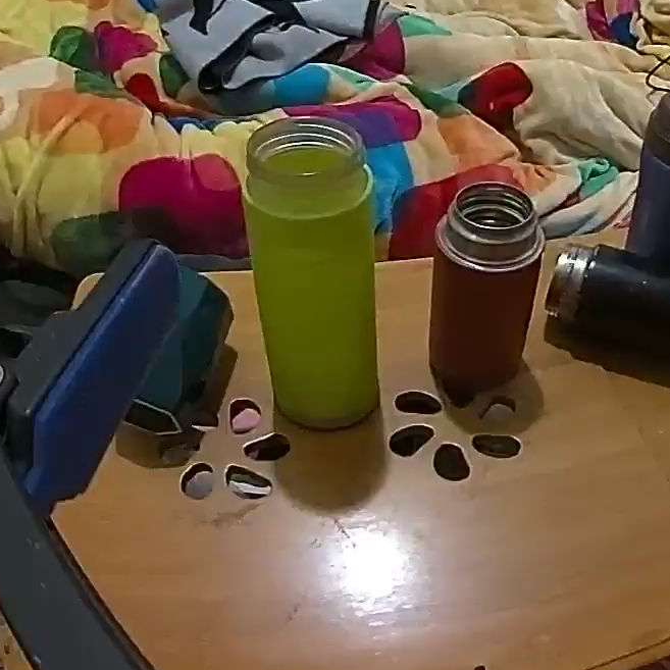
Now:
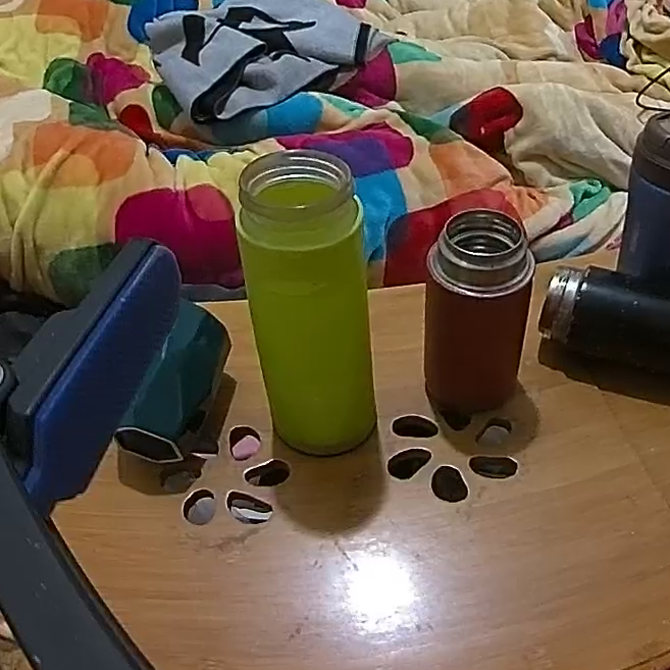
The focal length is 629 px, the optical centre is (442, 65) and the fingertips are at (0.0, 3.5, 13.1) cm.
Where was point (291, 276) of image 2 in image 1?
[298, 244]
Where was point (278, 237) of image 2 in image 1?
[286, 203]
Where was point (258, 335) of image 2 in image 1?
[262, 305]
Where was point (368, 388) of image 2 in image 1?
[372, 362]
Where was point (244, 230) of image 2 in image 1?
[250, 197]
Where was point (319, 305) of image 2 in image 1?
[325, 275]
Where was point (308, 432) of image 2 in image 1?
[309, 406]
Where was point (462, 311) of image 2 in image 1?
[469, 286]
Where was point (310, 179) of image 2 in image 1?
[319, 146]
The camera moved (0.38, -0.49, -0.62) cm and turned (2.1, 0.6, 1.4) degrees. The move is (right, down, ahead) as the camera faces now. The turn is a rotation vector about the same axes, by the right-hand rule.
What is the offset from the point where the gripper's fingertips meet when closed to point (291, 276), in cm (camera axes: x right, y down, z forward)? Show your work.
In image 1: (298, 244)
Lens distortion: too large to triangulate
Depth by eye ≈ 26.9 cm
Right of the camera ≈ -6.8 cm
Down from the camera ≈ 9.6 cm
From the fingertips = (right, down, depth) − fingertips = (-6.8, 9.6, 26.9) − (0.0, 3.5, 13.1) = (-6.8, 6.1, 13.8) cm
Would the fingertips close on that exact spot? no
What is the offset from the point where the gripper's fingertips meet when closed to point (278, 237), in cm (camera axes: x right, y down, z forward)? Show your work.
In image 1: (286, 203)
Lens distortion: small
Corrected for the turn = (286, 203) rotated by (-2.1, -0.6, -1.4) degrees = (281, 232)
Shift in y = 232 − 237 = -5 px, too small to triangulate
Depth by eye ≈ 26.6 cm
Right of the camera ≈ -7.3 cm
Down from the camera ≈ 7.6 cm
From the fingertips = (right, down, depth) − fingertips = (-7.3, 7.6, 26.6) − (0.0, 3.5, 13.1) = (-7.3, 4.1, 13.5) cm
Would the fingertips close on that exact spot? no
